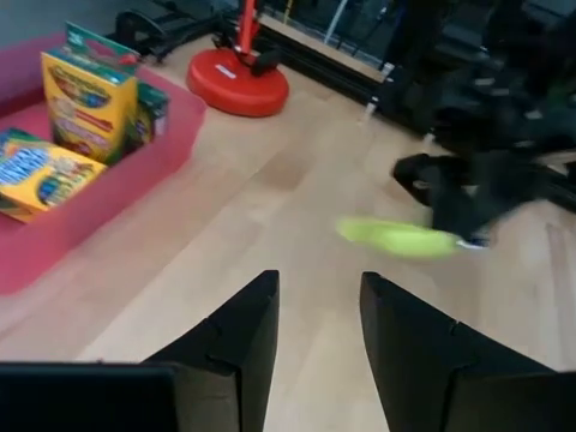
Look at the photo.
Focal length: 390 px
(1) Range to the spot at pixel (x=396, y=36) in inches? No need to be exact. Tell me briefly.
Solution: It's 37 in away.
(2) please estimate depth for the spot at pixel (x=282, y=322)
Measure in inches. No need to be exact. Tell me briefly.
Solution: Estimated at 13 in.
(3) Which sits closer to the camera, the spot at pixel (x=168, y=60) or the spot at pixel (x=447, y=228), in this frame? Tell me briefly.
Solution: The spot at pixel (x=447, y=228), it seems.
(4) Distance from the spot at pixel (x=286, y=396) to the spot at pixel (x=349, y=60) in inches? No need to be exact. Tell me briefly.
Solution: My estimate is 27 in.
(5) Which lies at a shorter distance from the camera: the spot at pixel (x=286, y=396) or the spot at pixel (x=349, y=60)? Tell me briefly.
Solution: The nearer one is the spot at pixel (x=286, y=396).
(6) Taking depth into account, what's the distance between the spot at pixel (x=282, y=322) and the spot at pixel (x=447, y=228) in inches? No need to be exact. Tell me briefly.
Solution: About 6 in.
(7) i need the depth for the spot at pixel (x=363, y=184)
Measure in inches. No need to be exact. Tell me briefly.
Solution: It's about 20 in away.
